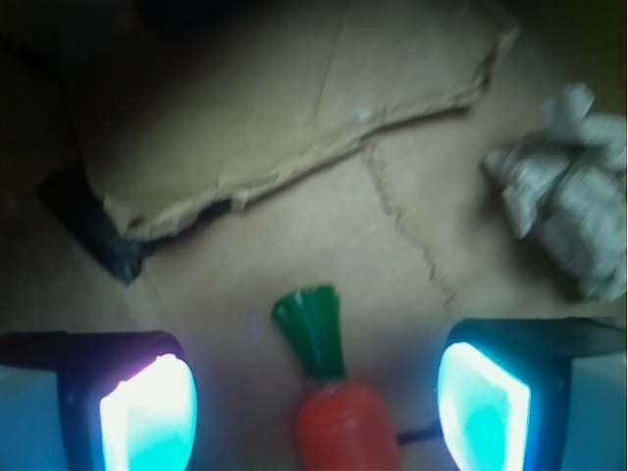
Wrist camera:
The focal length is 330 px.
Q: For this image, determine the depth of the surface at 392,71. (Unit: centimeters) Answer in a sentence.
A: I'd say 10.7 cm.
Q: The surface at 600,207 to the surface at 67,245, how far in centimeters? Answer in a sentence.
A: That's roughly 16.4 cm.
Q: depth from camera for the surface at 600,207
(Unit: centimeters) Tell me briefly.
A: 6.9 cm or so.
Q: the surface at 454,119 further than 6 cm from cam
True or false?
A: true
Q: Estimate depth: the surface at 220,53. (Unit: centimeters) Tell me briefly.
A: Around 11.5 cm.
